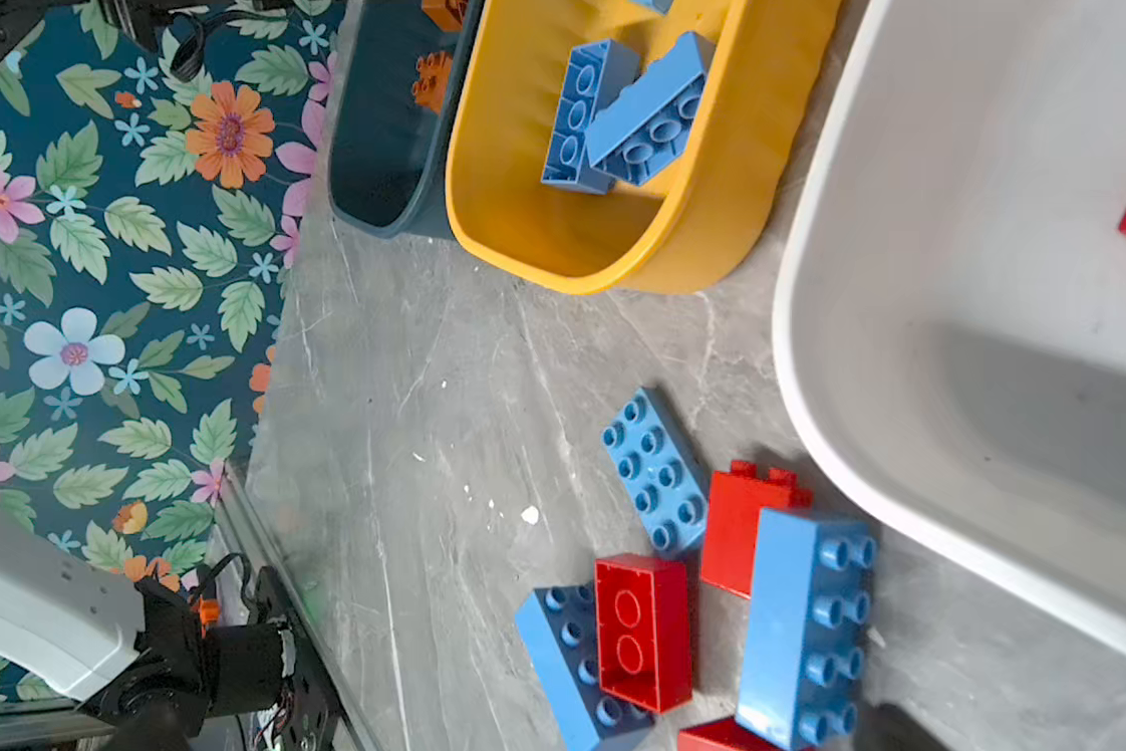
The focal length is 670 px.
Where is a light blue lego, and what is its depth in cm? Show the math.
Position in the image: (802, 672)
Edge pixels: (748, 627), (857, 639)
Size in the image = sqrt((857 - 748)^2 + (639 - 627)^2) = 110 px
Actual size: about 3.4 cm
Distance = focal length * actual size / size in the image = 670 * 3.4 / 110 = 20.7 cm
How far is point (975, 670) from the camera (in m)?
0.19
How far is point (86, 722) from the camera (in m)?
0.82
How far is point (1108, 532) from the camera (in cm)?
16.8
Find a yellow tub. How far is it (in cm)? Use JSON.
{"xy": [661, 237], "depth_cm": 22.1}
